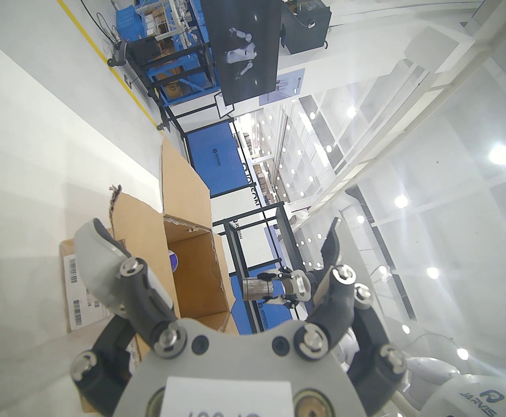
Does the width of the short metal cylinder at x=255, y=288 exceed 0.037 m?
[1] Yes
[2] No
[1] Yes
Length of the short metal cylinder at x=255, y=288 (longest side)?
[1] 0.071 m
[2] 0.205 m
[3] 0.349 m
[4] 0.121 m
[1] 0.071 m
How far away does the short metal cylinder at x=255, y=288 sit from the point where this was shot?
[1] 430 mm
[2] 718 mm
[1] 430 mm
